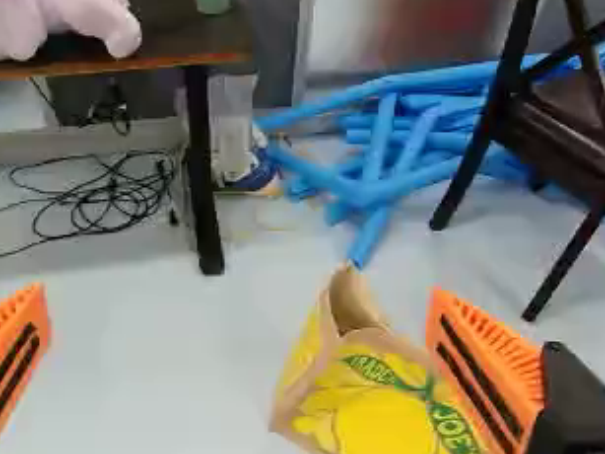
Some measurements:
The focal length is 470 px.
* **the point at column 272, row 85 to the bag seen at column 389, row 419 straight line (meters):** 1.14
* **the bag seen at column 389, row 419 distance from lens (meters):** 0.91
* **the point at column 50, row 269/the point at column 471, row 437 farther from lens:** point at column 50, row 269
